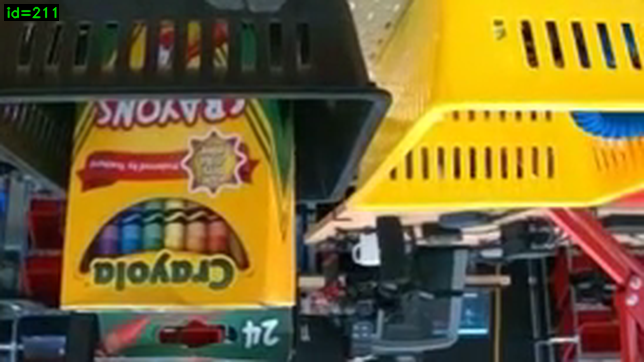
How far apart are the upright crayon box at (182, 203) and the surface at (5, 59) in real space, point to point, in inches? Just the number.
3.0
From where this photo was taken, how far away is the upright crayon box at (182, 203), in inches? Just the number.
9.7
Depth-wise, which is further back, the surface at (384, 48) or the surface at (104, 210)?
surface at (384, 48)
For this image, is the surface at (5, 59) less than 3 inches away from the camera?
No.
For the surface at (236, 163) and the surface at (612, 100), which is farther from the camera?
surface at (236, 163)
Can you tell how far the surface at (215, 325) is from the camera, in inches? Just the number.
10.4
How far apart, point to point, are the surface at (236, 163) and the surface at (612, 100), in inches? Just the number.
4.5
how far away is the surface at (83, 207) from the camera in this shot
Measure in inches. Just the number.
9.9
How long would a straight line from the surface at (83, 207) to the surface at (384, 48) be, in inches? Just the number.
5.1
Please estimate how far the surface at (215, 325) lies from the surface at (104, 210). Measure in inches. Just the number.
2.1
